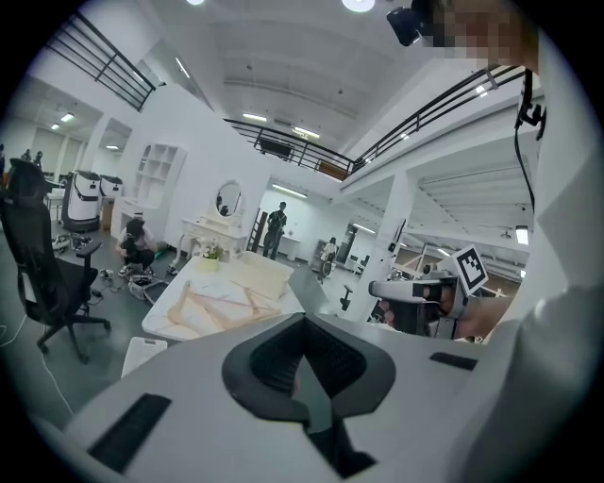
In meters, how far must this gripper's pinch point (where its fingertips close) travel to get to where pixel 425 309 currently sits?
0.195

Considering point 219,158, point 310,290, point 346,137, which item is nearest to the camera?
point 219,158

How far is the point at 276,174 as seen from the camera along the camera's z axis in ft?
12.249

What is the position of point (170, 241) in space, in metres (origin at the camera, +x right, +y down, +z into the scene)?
(-2.552, -0.026, 2.205)

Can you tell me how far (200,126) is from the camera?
1.952 meters

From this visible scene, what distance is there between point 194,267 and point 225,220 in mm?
1701

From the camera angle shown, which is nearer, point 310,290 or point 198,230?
point 198,230

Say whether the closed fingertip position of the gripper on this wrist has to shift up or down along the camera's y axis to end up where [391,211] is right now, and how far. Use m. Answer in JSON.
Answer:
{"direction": "up", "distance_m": 0.469}

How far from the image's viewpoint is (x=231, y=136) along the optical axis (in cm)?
208.4

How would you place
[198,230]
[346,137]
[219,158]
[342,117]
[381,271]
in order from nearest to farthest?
1. [381,271]
2. [198,230]
3. [219,158]
4. [342,117]
5. [346,137]

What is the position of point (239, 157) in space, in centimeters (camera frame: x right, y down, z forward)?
(-109.3, -152.6, 217.5)

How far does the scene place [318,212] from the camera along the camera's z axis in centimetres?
496.7

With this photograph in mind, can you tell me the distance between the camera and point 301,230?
4980 mm

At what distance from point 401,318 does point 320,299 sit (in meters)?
2.911

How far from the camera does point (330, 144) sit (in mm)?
5957

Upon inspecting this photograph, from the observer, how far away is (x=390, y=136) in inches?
87.86

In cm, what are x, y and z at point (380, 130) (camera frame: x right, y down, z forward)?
(246.4, -350.1, 339.2)

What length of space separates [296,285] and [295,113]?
6923mm

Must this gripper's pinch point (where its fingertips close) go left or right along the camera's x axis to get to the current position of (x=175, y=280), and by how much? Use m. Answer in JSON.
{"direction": "left", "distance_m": 0.631}

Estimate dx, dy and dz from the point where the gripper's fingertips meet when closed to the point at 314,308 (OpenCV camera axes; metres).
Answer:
(0.242, 1.152, 2.397)

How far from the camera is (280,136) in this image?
4199mm

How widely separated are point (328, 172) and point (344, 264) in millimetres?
3305

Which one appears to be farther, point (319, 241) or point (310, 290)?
point (319, 241)

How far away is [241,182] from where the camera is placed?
2252 mm

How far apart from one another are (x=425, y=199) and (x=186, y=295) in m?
3.669

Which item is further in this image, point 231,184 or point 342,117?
point 342,117

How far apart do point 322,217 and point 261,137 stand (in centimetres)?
329.5
